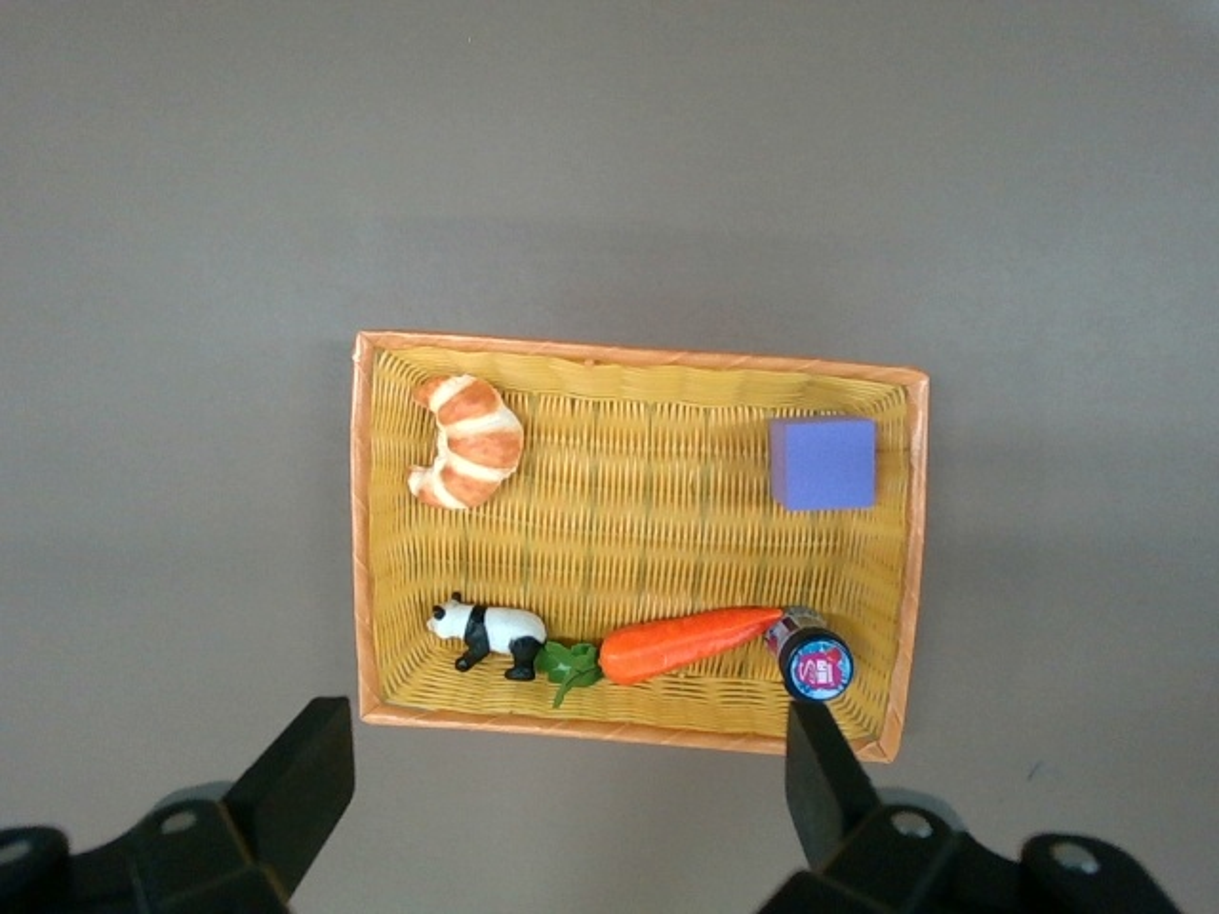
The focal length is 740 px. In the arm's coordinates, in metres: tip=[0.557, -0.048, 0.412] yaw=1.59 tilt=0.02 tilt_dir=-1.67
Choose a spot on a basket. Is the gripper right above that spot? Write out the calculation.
Basket: pixel (637, 513)
Spot straight below the gripper: (614, 499)
Error right in the picture ~ 0.018 m
Error up in the picture ~ -0.010 m
Picture right, in the arm's axes = (cos(yaw), sin(yaw)) = (cos(1.59), sin(1.59)) = (-0.019, 1.000)
Picture up, in the arm's axes = (-sin(yaw), cos(yaw)) = (-1.000, -0.019)
Move = error right * picture right + error up * picture up = 0.018 * (-0.019, 1.000) + (-0.010) * (-1.000, -0.019) = (0.010, 0.018) m
Goal = tip + move = (0.557, -0.048) + (0.010, 0.018) = (0.567, -0.030) m
Length of the move = sqrt(0.010**2 + 0.018**2) = 0.021 m
Lined up (within 0.02 m)? 0.021 >= 0.02, so no
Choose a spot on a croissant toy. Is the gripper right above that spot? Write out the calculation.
Croissant toy: pixel (480, 437)
Spot straight below the gripper: (614, 499)
Error right in the picture ~ -0.093 m
Error up in the picture ~ 0.053 m
Picture right, in the arm's axes = (cos(yaw), sin(yaw)) = (cos(1.59), sin(1.59)) = (-0.019, 1.000)
Picture up, in the arm's axes = (-sin(yaw), cos(yaw)) = (-1.000, -0.019)
Move = error right * picture right + error up * picture up = -0.093 * (-0.019, 1.000) + 0.053 * (-1.000, -0.019) = (-0.051, -0.094) m
Goal = tip + move = (0.557, -0.048) + (-0.051, -0.094) = (0.506, -0.142) m
Length of the move = sqrt((-0.051)**2 + (-0.094)**2) = 0.107 m
Lined up (within 0.02 m)? 0.107 >= 0.02, so no
